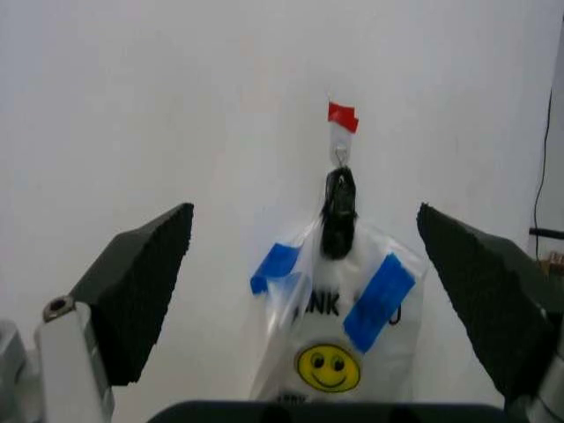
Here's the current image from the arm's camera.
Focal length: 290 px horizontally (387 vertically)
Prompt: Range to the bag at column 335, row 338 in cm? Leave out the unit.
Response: 50.1

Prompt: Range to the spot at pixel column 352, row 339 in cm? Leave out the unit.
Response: 48.6

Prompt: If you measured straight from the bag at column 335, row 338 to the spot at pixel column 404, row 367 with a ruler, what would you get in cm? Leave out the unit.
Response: 12.9

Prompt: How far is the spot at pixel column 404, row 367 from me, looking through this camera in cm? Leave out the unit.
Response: 50.5

